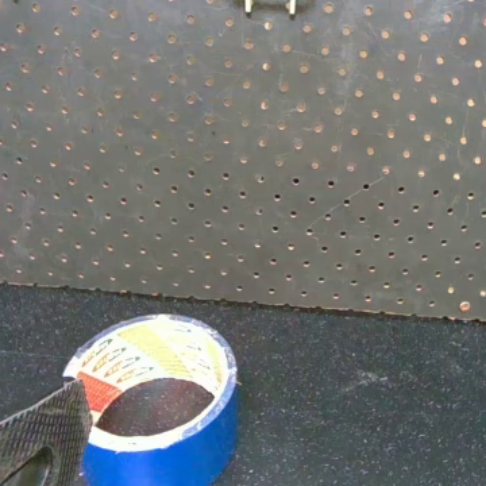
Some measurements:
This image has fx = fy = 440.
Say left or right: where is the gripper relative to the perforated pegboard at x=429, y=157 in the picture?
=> left
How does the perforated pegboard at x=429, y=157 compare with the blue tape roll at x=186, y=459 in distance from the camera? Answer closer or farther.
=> farther
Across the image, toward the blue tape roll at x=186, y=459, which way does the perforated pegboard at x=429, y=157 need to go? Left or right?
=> left
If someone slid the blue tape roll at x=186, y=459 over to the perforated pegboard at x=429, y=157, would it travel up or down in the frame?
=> up
